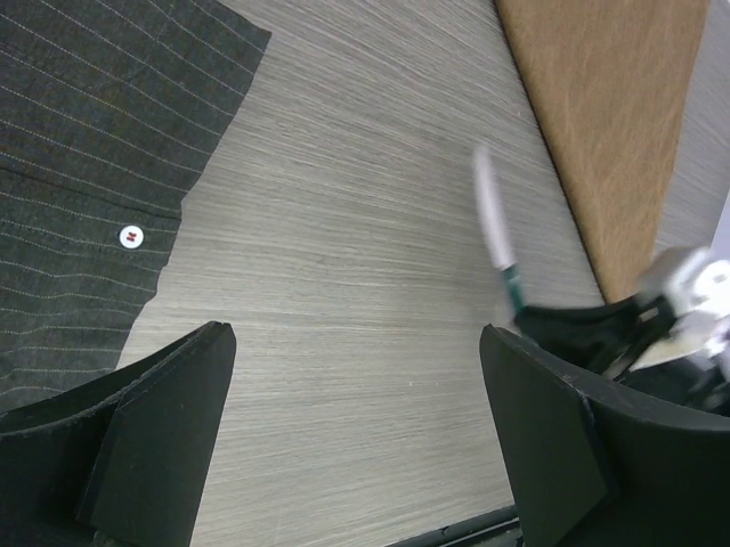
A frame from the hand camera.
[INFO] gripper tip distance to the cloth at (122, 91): 5.8 inches
